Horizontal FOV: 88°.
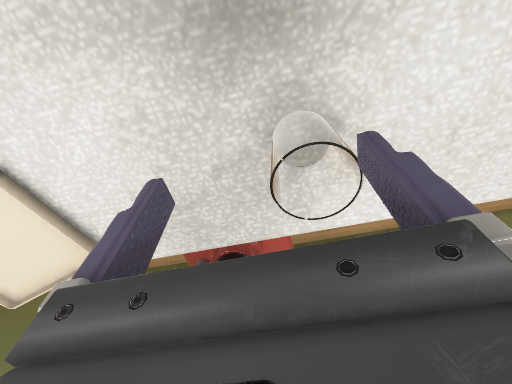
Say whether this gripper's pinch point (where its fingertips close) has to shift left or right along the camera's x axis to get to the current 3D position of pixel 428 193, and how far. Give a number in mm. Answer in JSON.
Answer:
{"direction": "right", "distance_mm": 56}

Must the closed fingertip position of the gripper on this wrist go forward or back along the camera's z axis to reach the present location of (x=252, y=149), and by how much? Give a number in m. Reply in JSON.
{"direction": "forward", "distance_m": 0.130}

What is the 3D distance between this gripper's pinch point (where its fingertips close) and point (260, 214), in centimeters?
18.4

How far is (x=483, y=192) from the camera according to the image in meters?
0.309

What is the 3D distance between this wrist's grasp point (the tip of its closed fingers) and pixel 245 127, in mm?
129

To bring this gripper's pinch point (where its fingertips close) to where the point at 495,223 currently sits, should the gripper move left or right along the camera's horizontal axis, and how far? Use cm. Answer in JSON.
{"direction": "right", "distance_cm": 6.3}

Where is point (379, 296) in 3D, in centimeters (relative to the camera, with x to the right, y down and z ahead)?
(2.4, 2.0, 5.1)

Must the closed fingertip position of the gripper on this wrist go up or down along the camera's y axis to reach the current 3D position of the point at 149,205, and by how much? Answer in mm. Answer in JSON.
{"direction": "down", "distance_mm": 19}

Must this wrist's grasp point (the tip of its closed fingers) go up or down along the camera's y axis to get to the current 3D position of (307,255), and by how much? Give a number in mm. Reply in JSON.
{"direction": "down", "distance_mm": 27}

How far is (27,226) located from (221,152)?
0.280 m

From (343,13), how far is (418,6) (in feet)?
0.195

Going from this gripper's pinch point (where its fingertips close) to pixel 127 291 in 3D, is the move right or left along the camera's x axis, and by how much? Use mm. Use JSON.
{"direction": "left", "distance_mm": 35}

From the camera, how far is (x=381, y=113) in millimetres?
259

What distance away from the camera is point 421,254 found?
2.20 inches

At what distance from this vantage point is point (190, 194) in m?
0.316

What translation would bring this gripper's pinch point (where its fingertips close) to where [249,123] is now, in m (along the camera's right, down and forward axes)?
(-0.008, -0.058, 0.115)

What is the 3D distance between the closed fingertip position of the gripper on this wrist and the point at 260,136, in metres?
0.130

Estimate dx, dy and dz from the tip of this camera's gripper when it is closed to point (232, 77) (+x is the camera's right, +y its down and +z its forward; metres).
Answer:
(-0.023, -0.094, 0.091)

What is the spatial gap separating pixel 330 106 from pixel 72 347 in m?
0.257

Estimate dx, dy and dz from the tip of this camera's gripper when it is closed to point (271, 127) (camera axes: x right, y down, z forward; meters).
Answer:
(0.014, -0.054, 0.117)
